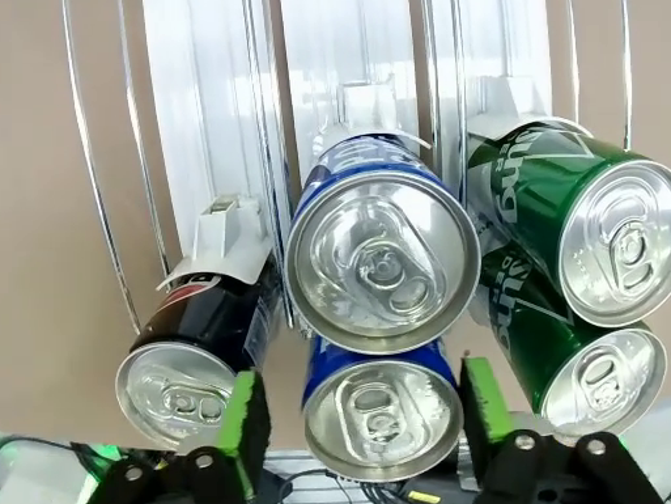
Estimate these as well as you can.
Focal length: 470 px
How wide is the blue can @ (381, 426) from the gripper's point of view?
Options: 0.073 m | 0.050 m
0.050 m
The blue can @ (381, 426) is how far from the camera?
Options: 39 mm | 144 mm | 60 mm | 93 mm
144 mm
